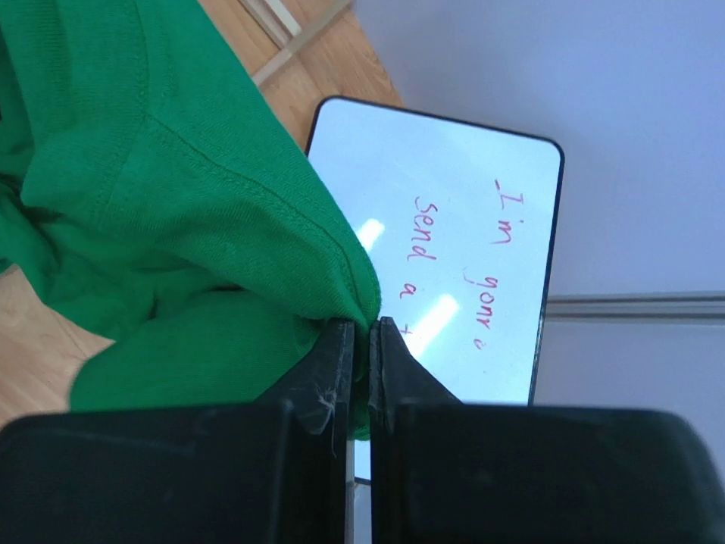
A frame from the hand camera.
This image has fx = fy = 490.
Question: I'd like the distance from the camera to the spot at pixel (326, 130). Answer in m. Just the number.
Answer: 0.574

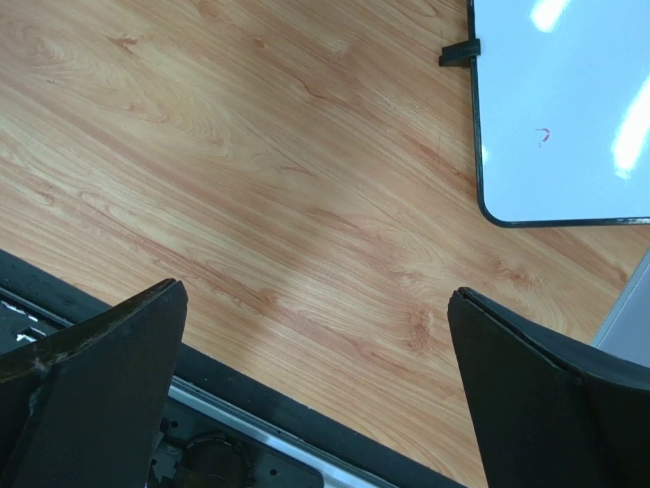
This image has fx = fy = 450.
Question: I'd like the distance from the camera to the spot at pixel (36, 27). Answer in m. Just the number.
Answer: 0.359

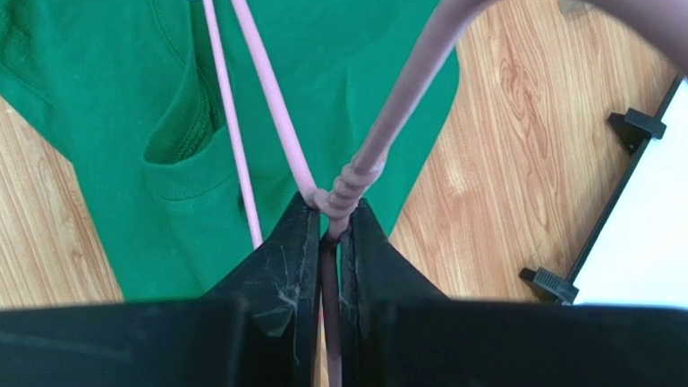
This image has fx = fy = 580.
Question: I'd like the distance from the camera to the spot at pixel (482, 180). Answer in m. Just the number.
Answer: 0.414

